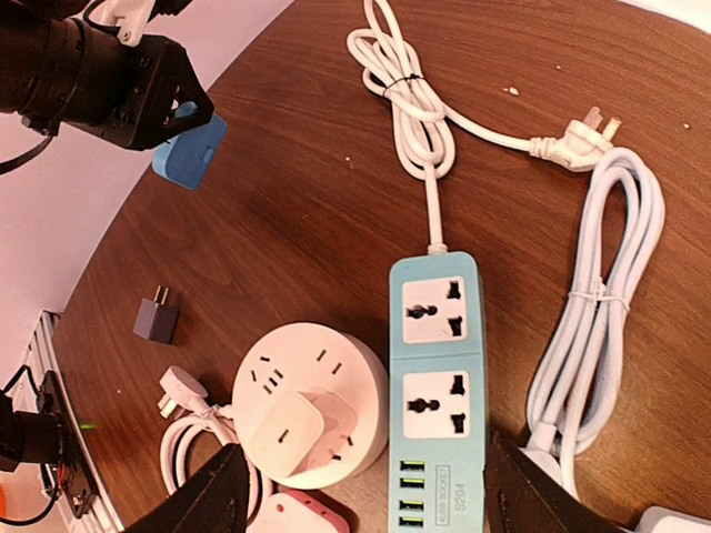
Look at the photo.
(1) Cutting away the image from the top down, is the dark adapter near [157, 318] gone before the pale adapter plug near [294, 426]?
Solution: Yes
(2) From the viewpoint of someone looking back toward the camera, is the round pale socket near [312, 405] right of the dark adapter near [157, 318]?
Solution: No
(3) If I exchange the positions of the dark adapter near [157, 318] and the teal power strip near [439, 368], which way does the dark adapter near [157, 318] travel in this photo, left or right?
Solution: Right
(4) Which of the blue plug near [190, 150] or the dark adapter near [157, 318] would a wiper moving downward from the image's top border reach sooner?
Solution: The blue plug
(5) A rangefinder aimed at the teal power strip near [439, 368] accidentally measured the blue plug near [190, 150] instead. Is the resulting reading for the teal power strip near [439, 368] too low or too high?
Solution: Too high
